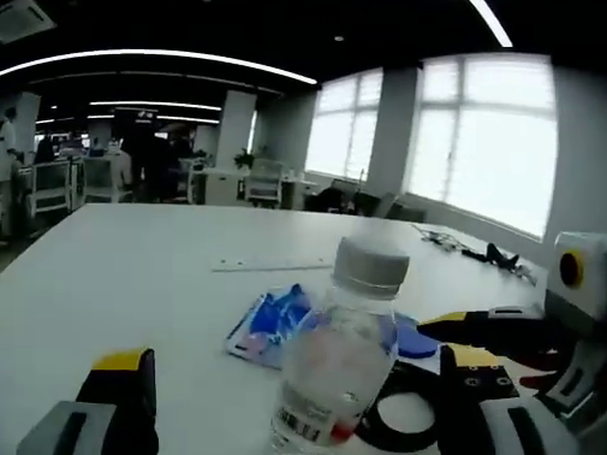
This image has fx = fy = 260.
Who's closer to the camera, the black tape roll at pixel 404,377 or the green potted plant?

The black tape roll

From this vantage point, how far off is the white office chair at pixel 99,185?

1.904 metres

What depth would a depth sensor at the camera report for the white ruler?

0.516 metres

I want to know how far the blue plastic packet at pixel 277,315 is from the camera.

0.333 metres

